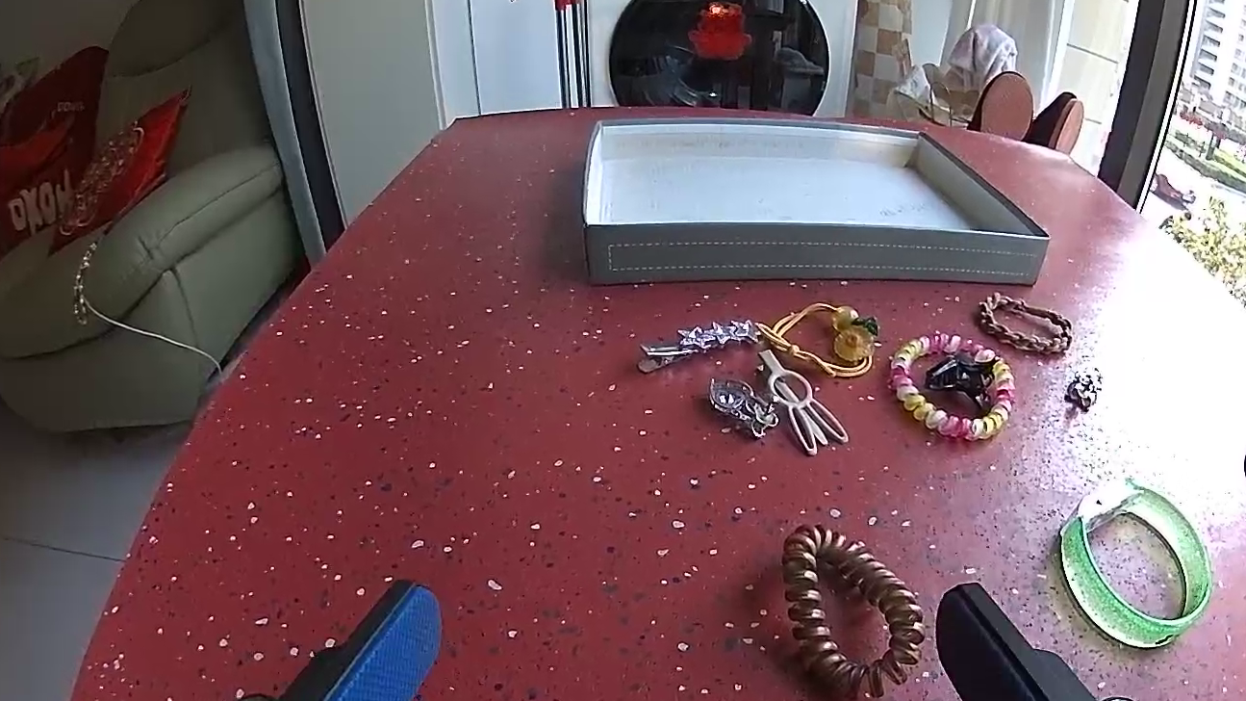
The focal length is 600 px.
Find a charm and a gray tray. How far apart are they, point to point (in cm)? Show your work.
Charm: pixel (734, 401), depth ≈ 24.5 cm
Gray tray: pixel (680, 200), depth ≈ 39.8 cm
Difference across the image ≈ 14.6 cm
Depth difference = 39.8 - 24.5 = 15.3 cm
Distance = sqrt(difference across the image^2 + depth difference^2) = sqrt(14.6^2 + 15.3^2) = 21.1 cm
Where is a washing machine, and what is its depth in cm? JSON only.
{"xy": [713, 1], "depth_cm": 105.7}
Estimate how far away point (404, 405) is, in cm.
25.1
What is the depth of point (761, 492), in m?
0.218
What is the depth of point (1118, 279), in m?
0.364
